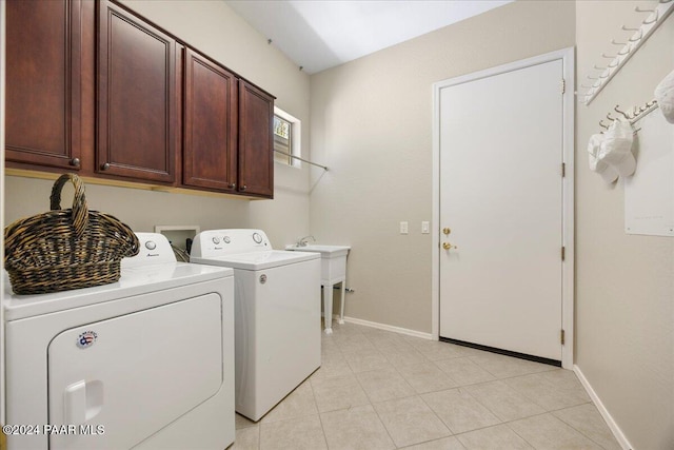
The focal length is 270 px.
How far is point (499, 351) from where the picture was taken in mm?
2268

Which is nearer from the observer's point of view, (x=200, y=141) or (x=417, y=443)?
(x=417, y=443)

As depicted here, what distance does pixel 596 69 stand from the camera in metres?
1.61

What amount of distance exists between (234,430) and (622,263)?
2092 mm

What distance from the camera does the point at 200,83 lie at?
168cm

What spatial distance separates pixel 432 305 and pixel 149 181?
239 cm

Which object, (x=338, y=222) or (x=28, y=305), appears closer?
(x=28, y=305)

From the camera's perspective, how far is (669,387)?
1038 mm

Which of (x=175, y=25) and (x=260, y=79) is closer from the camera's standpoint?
(x=175, y=25)

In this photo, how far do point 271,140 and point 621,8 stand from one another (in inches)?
86.5

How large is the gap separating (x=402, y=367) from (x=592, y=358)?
1184mm

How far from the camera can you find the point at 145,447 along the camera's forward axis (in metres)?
0.98

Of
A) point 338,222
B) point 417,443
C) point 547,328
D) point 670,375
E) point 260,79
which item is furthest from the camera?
point 338,222

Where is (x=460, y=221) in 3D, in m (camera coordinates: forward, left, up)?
(2.41, -1.10, 0.03)

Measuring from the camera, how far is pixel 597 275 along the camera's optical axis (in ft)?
5.40

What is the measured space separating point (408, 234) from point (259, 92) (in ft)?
5.94

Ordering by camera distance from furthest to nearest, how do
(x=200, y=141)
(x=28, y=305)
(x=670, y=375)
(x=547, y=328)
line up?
(x=547, y=328), (x=200, y=141), (x=670, y=375), (x=28, y=305)

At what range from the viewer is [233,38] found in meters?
2.29

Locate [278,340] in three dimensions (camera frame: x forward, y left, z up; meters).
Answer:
(1.60, 0.34, -0.68)

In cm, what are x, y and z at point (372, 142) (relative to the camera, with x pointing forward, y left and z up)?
(286, -37, 86)

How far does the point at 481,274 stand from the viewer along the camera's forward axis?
232 centimetres

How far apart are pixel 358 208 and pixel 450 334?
4.90 ft

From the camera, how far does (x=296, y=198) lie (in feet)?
10.0
